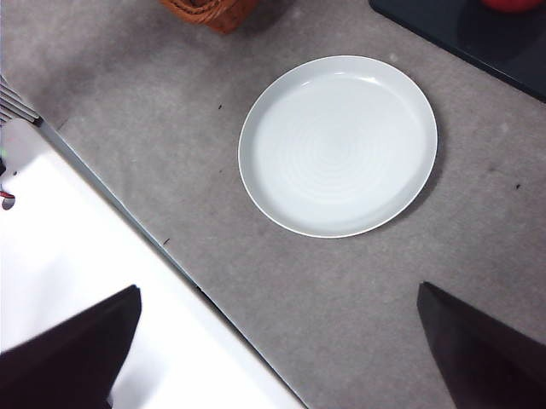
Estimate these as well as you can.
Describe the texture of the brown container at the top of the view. Woven, like wicker
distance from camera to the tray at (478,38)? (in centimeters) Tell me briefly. 36.4 centimeters from the camera.
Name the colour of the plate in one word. White
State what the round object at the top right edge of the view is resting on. It is resting on a dark, flat tray-like surface.
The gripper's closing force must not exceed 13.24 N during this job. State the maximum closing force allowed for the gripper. The maximum closing force allowed is 13.24 N.
